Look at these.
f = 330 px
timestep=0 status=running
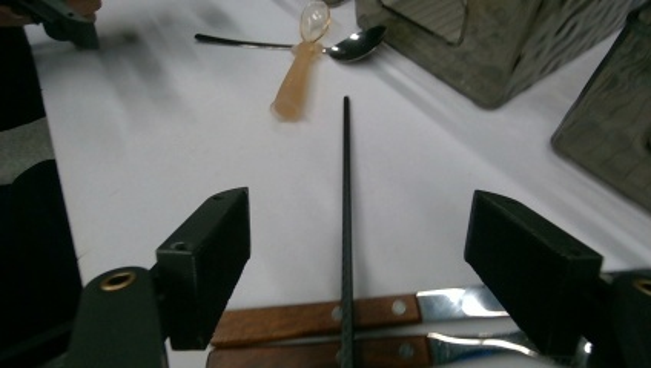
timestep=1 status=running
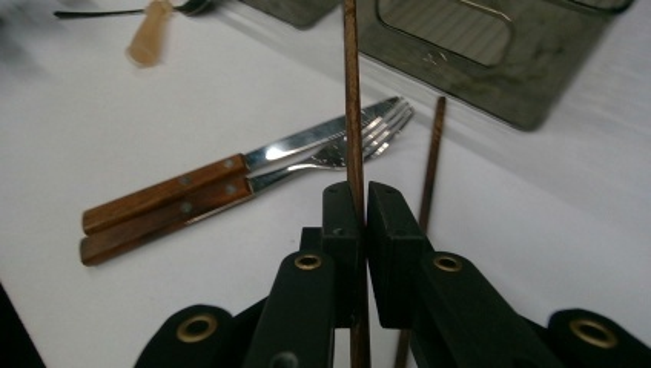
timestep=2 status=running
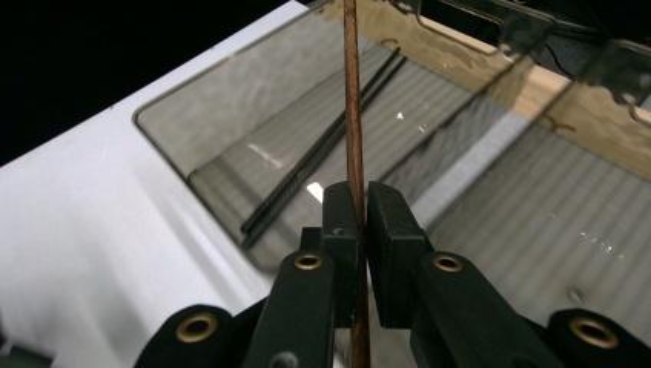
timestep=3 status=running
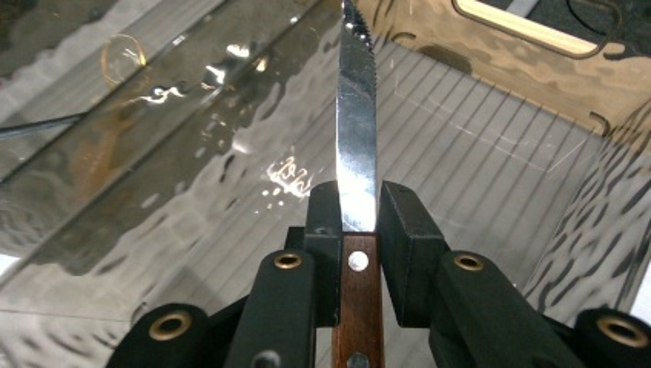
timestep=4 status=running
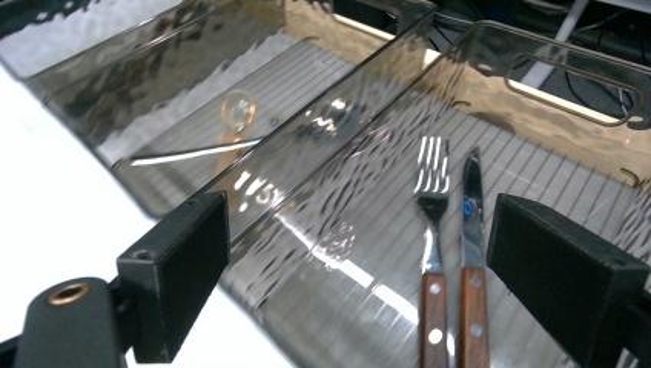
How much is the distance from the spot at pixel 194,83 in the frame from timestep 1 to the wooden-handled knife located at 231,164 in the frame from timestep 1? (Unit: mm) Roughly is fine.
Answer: They're about 99 millimeters apart.
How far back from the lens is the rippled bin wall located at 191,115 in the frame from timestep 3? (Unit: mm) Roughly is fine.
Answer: Its depth is about 132 millimeters.
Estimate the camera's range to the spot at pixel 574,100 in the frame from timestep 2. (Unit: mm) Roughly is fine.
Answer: Somewhere near 252 millimeters.
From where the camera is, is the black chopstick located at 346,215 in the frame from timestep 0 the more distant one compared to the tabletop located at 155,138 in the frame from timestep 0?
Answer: no
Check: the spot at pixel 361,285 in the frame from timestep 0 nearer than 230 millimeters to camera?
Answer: yes
